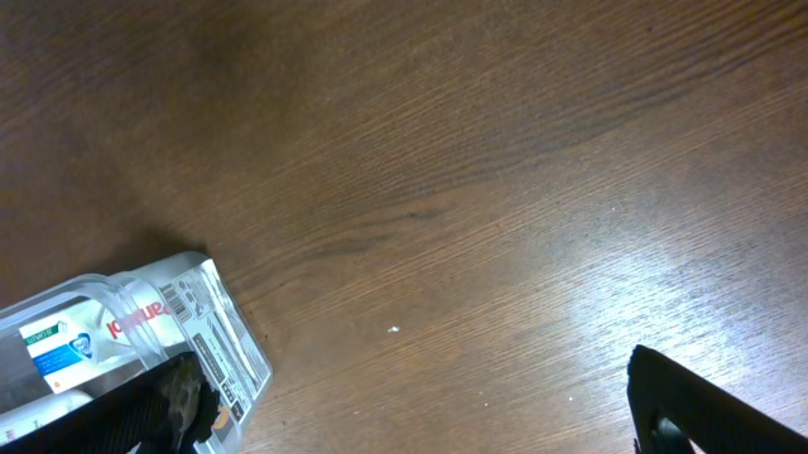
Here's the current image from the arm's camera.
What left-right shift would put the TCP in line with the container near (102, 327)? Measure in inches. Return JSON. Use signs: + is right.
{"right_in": -7.6}
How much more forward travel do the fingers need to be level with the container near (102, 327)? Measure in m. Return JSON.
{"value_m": 0.137}
